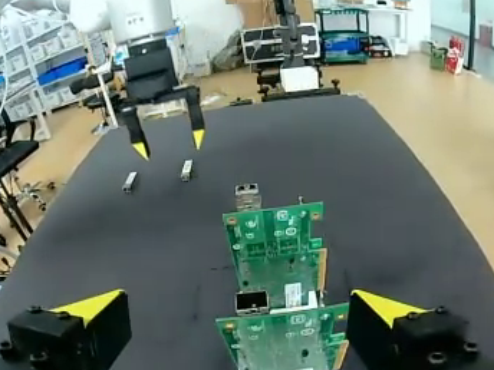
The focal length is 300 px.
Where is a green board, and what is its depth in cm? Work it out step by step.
Position in the image: (276, 248)
Opposite edges: (234, 263), (319, 252)
Apparent span = sqrt((319 - 234)^2 + (263 - 252)^2) = 86 px
Actual span ≈ 6.3 cm
Distance from the camera = focal length * actual span / apparent span = 300 * 6.3 / 86 = 22.0 cm
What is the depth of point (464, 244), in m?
0.30
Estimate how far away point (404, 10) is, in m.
3.17
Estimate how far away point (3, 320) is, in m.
0.29
